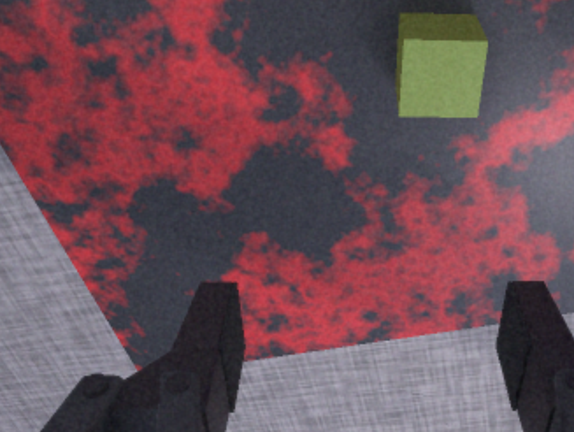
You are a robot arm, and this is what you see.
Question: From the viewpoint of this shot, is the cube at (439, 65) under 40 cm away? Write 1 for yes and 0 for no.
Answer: 1

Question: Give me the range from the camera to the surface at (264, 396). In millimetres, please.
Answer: 392 mm.

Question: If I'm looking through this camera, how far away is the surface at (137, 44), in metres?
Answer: 0.268 m.

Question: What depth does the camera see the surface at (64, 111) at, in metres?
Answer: 0.290 m.

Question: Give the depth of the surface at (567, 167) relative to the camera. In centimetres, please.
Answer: 28.0 cm.

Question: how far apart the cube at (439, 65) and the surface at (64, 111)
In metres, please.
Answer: 0.165 m.

